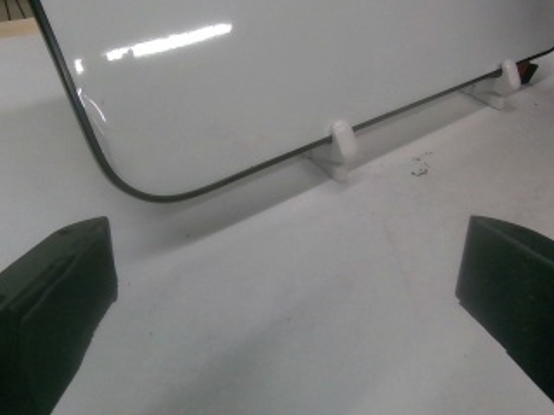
The camera's distance to the spot at pixel 487,201 comes out to 22.9 cm.
The camera's distance to the spot at pixel 25,49 comes out to 28.9 cm.
The camera's distance to the spot at pixel 113,166 comes out to 15.3 cm.
The camera's distance to the spot at pixel 473,106 comes out to 30.4 cm.
